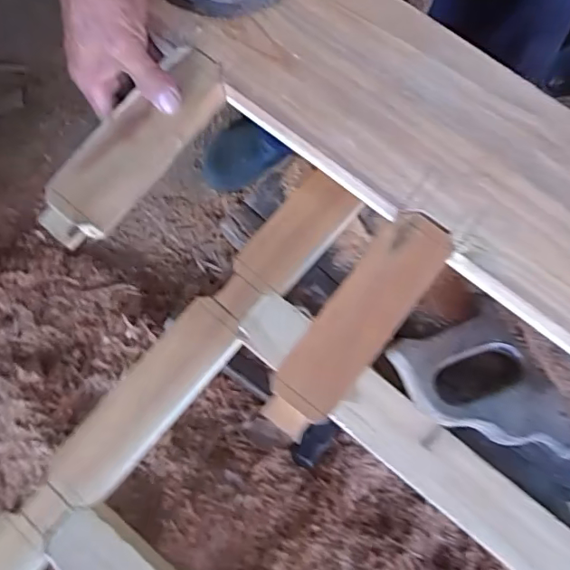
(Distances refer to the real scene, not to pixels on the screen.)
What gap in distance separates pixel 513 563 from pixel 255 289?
0.301 meters

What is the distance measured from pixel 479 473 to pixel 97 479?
1.010 ft

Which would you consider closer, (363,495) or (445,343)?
(445,343)

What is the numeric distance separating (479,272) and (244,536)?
0.503 metres

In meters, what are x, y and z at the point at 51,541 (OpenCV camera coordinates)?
(-0.184, 0.202, 0.422)

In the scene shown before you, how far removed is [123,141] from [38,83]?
771mm

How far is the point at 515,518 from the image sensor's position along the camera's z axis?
1.378 ft

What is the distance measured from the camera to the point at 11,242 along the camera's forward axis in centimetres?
90.2

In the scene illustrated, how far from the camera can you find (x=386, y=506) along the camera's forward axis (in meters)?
0.808

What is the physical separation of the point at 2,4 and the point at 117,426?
109.8 cm

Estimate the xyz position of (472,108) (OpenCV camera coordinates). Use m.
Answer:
(0.148, -0.140, 0.424)

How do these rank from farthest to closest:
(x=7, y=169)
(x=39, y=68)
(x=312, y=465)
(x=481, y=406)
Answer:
(x=39, y=68), (x=7, y=169), (x=312, y=465), (x=481, y=406)

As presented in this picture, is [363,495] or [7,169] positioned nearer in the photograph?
[363,495]

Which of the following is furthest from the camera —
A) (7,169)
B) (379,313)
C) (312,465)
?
(7,169)

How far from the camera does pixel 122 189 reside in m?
0.430

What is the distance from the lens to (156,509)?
71.4cm

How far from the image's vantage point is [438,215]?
1.328 feet

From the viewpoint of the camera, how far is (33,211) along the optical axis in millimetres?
937

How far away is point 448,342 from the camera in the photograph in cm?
44.2

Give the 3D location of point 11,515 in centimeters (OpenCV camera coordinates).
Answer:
(-22.2, 18.7, 43.5)

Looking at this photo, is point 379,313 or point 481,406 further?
point 481,406

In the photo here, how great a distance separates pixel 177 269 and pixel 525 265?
647 millimetres

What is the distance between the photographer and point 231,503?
2.394 ft
